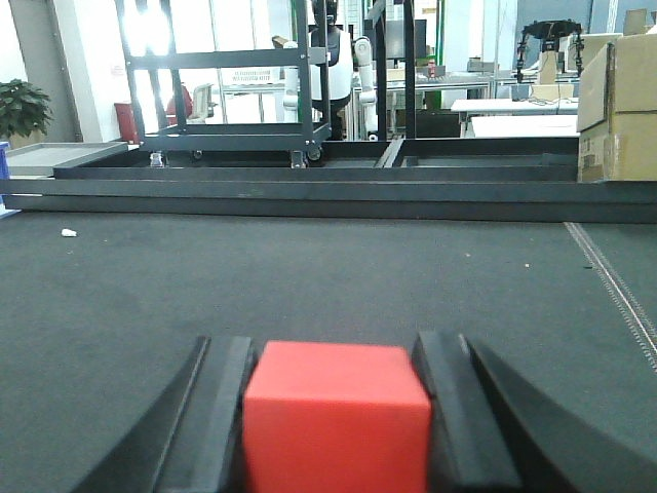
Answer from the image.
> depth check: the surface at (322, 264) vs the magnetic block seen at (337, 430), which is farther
the surface at (322, 264)
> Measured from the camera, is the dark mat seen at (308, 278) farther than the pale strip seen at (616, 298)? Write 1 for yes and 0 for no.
1
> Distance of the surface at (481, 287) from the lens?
~74.6 centimeters
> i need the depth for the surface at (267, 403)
~8.6 centimeters
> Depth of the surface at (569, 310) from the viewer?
~67.1 centimeters
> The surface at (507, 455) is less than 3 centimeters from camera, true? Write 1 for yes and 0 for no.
0
